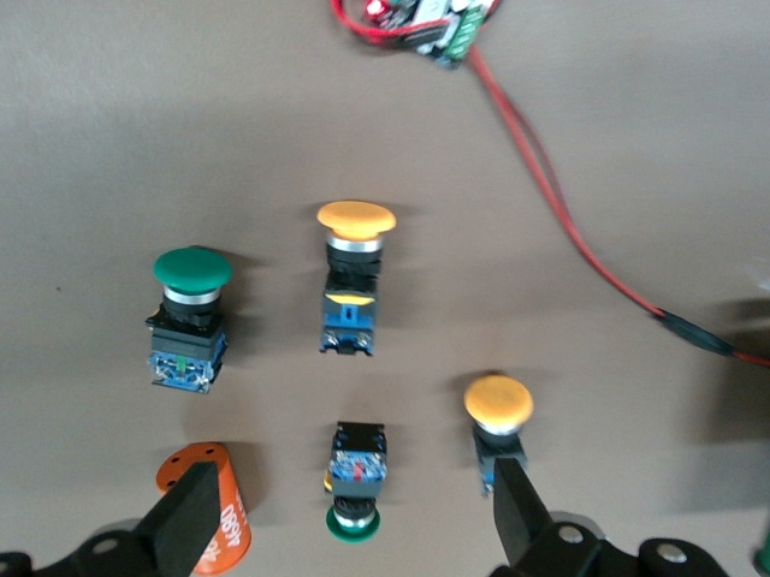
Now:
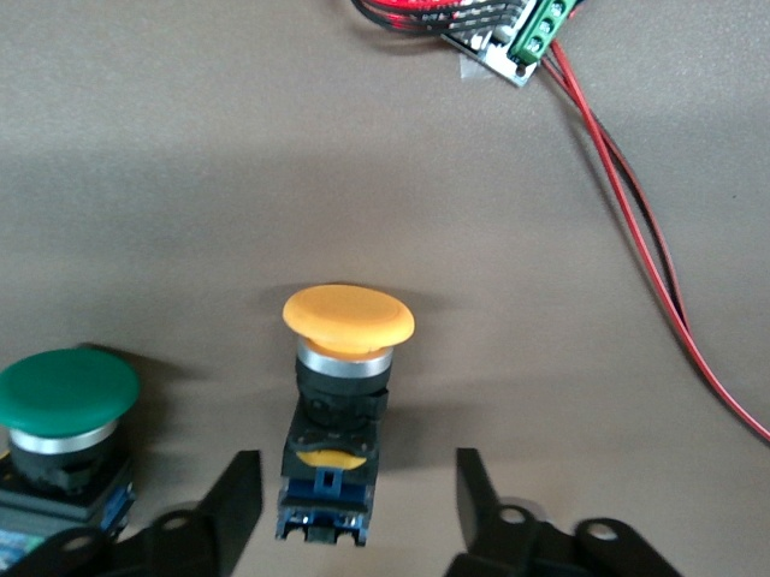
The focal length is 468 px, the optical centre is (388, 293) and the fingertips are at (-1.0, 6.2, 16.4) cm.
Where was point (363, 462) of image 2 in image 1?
[369, 301]
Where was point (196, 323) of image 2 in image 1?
[262, 230]
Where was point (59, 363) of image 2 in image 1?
[183, 255]
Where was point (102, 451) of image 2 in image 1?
[214, 307]
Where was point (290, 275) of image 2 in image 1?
[319, 197]
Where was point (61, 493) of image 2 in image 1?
[196, 329]
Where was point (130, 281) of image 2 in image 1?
[221, 204]
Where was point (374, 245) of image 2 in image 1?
[370, 175]
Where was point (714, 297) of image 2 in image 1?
[586, 199]
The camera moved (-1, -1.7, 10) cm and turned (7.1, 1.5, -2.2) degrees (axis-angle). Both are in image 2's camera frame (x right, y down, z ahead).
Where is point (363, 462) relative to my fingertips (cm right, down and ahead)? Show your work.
Match in image 1: (369, 301)
Lens distortion: small
With the camera's turn undone = (369, 301) rotated by (-7.1, -1.5, 2.2) degrees = (355, 358)
Disparity in y = 358 - 462 = -104 px
Pixels from centre = 358 - 293 = 65 px
Depth = (focal length * move down - pixels from centre * move ahead) / disparity = (468 * (-1.7) - 65 * 10) / (-104) = (-795.6 - 650) / (-104) = -1445.6 / (-104) = 13.9 cm
Right of the camera = (x - centre x) * depth / focal length = (363 - 388) * 13.9 / 468 = -0.7 cm
Down from the camera = (y - centre y) * depth / focal length = (462 - 293) * 13.9 / 468 = 5.0 cm
From the fingertips = (right, down, depth) - fingertips = (-0.7, 5.0, 13.9) - (-1.0, 6.2, 16.4) = (0.3, -1.2, -2.5) cm
Between the fingers? maybe
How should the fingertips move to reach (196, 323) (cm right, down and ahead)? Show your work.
Match in image 1: (262, 230)
Lens distortion: small
With the camera's turn undone = (262, 230) rotated by (-7.1, -1.5, 2.2) degrees = (251, 283)
Disparity in x = 251 - 196 = 55 px
Pixels from centre = 251 - 388 = -137 px
Depth = (focal length * move right - pixels from centre * move ahead) / disparity = (468 * (-1) - (-137) * 10) / 55 = (-468 - (-1370)) / 55 = 902 / 55 = 16.4 cm
Right of the camera = (x - centre x) * depth / focal length = (196 - 388) * 16.4 / 468 = -6.7 cm
Down from the camera = (y - centre y) * depth / focal length = (323 - 293) * 16.4 / 468 = 1.1 cm
From the fingertips = (right, down, depth) - fingertips = (-6.7, 1.1, 16.4) - (-1.0, 6.2, 16.4) = (-5.7, -5.1, 0.0) cm
Between the fingers? no
